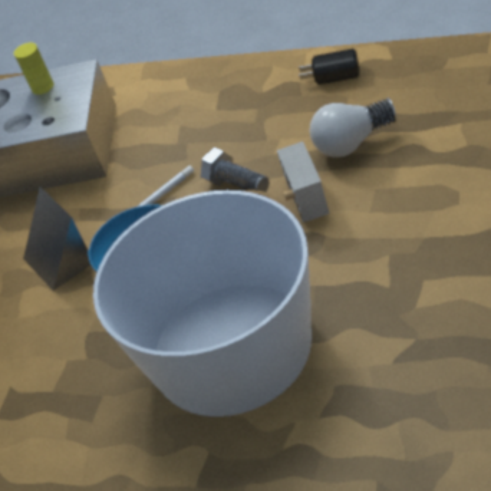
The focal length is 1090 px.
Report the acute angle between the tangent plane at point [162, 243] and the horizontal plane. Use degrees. roughly 81 deg
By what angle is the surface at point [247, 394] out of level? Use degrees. roughly 79 deg
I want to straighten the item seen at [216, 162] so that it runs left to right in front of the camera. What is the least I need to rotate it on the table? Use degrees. roughly 41 deg
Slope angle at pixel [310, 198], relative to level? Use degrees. roughly 90 deg
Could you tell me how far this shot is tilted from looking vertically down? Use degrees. roughly 47 deg
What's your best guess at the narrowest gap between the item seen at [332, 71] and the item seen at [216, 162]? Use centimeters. roughly 13.0 cm
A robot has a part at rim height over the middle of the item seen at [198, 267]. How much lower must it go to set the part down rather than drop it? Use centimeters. roughly 9.6 cm
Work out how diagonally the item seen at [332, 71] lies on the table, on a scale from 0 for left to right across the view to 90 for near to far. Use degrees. roughly 1 deg
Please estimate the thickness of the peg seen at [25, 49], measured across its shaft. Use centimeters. roughly 2.5 cm
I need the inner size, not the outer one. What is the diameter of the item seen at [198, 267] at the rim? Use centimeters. roughly 16.5 cm
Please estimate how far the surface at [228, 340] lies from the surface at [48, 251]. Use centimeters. roughly 30.0 cm
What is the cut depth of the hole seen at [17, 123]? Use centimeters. roughly 0.7 cm
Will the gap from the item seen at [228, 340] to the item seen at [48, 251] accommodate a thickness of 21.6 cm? no
